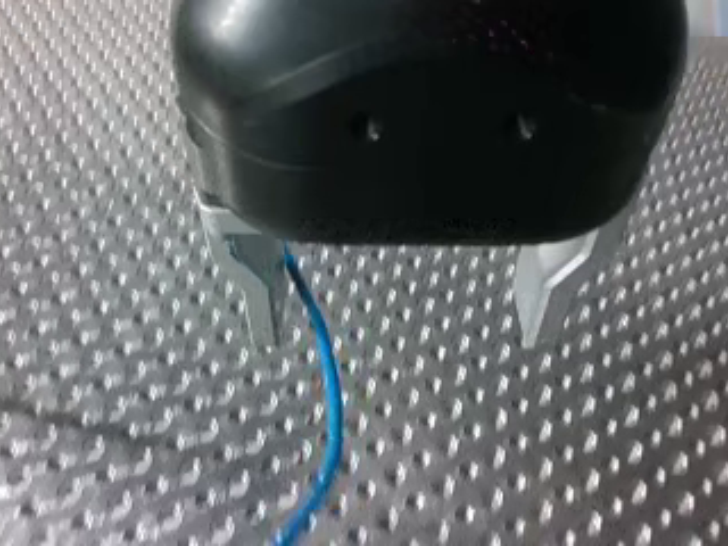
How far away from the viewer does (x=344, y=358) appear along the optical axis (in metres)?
0.323

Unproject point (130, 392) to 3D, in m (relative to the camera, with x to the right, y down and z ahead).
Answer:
(-0.100, 0.051, 0.295)

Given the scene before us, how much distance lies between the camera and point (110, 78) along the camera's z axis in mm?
467

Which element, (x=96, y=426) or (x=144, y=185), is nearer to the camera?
(x=96, y=426)

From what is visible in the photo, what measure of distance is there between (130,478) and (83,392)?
1.89 inches

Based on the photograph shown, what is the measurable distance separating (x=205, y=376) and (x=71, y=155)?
0.181 meters

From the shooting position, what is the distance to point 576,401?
1.060 ft

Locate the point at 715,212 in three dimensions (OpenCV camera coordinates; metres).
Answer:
(0.223, -0.038, 0.447)

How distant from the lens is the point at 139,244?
359 mm

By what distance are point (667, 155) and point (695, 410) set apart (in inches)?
8.76

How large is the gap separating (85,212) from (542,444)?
0.262 m

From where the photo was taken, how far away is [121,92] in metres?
0.457

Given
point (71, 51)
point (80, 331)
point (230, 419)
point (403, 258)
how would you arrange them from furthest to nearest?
point (71, 51)
point (403, 258)
point (80, 331)
point (230, 419)

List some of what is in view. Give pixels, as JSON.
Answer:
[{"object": "cable", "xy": [331, 376]}]

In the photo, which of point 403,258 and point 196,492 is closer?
point 196,492

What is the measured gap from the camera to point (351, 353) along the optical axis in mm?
326

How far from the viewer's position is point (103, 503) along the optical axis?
10.18 inches

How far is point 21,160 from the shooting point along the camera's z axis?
39.5 cm
